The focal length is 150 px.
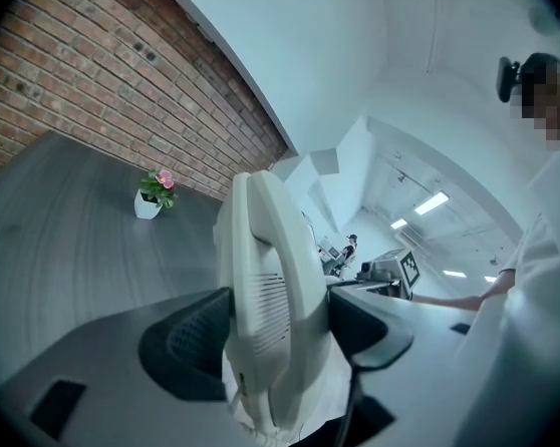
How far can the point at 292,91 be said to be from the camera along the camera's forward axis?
69.0 cm

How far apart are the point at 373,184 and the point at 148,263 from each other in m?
4.715

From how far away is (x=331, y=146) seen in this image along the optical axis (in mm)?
1027

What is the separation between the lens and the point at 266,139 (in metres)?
0.985

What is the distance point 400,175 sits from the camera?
2.507 m

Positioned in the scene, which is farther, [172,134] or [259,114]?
[259,114]

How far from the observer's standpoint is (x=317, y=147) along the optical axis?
1069 millimetres

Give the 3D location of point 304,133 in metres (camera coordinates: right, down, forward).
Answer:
(0.184, -0.660, 1.000)

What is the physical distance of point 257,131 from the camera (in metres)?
0.892

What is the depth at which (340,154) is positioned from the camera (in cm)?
112.9

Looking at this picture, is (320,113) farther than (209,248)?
Yes

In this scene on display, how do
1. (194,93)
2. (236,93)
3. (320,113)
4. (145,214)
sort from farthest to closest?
(320,113) > (236,93) > (194,93) > (145,214)

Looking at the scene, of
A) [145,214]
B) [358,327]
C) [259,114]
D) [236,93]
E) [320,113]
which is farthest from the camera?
[320,113]

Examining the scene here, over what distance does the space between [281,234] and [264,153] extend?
1106 millimetres

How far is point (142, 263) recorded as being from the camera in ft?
0.903

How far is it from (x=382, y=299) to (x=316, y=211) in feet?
9.112

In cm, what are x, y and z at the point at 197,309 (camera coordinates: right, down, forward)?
(-4.6, 4.8, 7.2)

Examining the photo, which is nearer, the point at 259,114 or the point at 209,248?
the point at 209,248

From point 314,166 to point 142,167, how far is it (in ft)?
4.127

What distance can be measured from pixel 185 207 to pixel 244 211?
0.650 m

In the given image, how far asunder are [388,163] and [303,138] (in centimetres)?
262.5

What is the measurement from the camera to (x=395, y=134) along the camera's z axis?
1.004m

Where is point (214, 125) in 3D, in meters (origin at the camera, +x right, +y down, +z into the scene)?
(-0.355, -0.527, 0.686)
